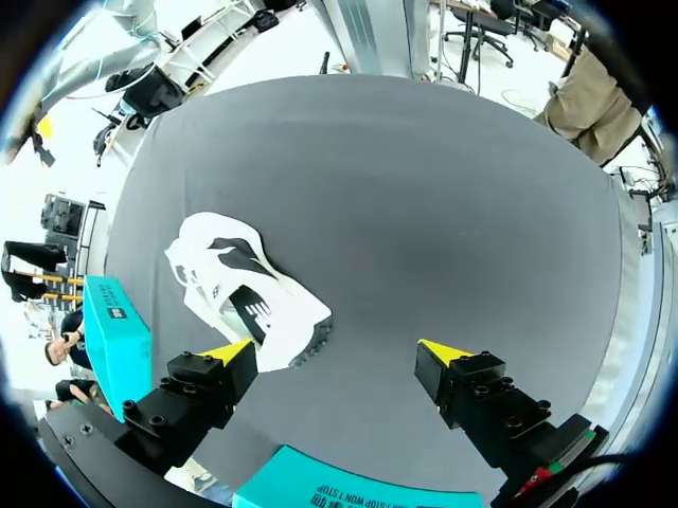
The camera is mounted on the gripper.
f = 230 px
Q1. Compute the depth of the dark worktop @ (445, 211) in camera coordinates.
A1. 250 millimeters

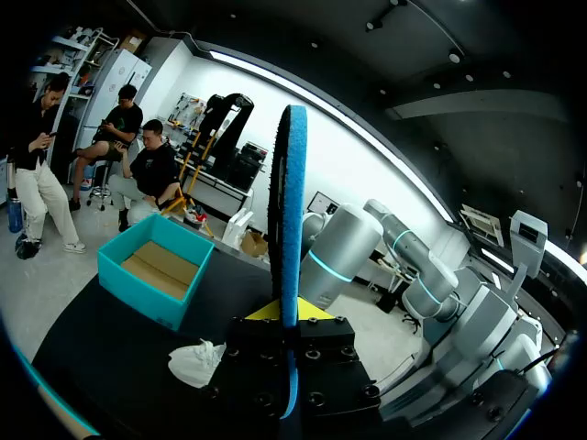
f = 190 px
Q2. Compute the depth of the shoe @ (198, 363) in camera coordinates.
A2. 292 millimeters

